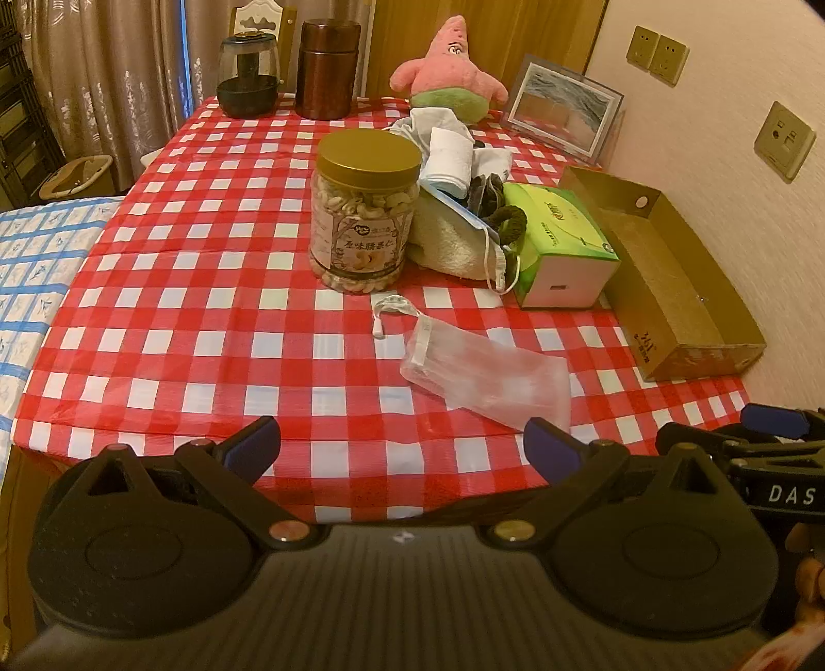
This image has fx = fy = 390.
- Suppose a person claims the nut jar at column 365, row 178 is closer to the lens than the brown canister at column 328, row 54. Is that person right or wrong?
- right
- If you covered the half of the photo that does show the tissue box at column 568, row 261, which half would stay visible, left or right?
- left
